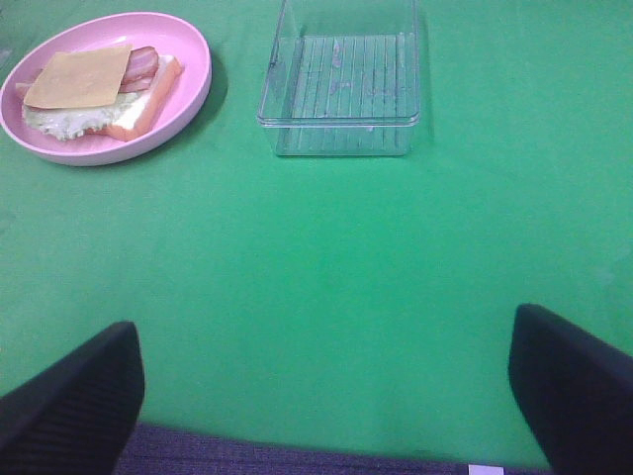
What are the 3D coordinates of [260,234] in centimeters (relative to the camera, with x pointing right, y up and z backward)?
(-4.4, -1.1, -39.2)

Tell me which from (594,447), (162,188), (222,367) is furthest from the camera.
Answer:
(162,188)

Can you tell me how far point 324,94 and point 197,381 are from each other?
28.2cm

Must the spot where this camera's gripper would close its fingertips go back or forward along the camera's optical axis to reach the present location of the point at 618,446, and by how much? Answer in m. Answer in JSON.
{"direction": "back", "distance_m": 0.041}

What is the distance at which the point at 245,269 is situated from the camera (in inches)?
14.78

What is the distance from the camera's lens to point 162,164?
1.458ft

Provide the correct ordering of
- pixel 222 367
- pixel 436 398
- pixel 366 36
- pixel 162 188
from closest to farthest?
pixel 436 398 → pixel 222 367 → pixel 162 188 → pixel 366 36

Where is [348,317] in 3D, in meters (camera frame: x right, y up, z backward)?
(0.023, -0.068, -0.346)

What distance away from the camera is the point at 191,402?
1.065 feet

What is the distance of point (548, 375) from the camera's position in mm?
100

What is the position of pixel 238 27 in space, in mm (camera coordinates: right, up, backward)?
(-85, 212, -546)

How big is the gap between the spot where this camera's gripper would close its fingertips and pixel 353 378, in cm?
21.5

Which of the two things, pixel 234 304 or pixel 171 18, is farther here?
pixel 171 18

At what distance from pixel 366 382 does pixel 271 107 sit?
0.793 ft

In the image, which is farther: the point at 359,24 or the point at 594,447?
the point at 359,24

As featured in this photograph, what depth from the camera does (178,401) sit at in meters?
0.326

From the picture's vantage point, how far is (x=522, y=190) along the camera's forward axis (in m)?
0.389

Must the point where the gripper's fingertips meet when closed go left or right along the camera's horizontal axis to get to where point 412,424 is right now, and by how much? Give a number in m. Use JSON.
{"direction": "right", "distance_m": 0.059}

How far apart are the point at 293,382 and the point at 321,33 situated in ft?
1.200

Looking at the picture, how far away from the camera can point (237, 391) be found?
0.326m

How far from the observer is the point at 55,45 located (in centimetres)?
52.8

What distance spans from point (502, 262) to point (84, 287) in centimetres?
31.3

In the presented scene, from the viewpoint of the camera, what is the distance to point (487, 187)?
39.3 centimetres

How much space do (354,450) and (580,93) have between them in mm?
354

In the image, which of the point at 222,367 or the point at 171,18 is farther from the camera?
the point at 171,18

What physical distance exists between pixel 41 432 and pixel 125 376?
30 millimetres

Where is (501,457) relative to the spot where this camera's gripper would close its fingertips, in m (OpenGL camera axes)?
(0.107, -0.106, -0.168)
